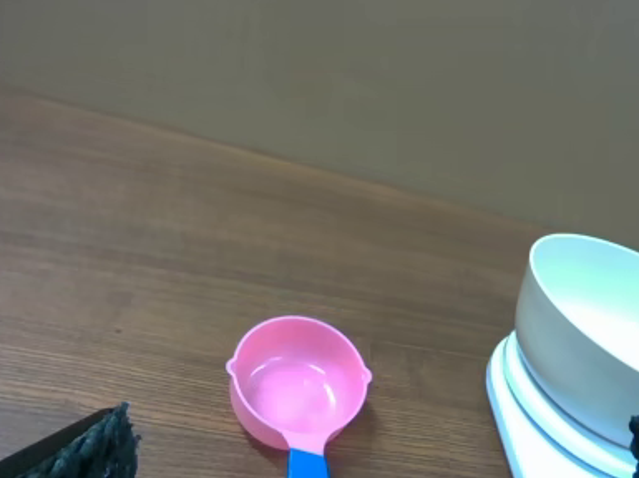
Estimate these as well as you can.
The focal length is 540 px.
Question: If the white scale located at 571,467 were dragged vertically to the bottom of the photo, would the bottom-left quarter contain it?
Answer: No

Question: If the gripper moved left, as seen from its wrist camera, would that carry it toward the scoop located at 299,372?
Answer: Yes

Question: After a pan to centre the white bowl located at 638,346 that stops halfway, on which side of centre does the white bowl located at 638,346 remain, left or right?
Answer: Right

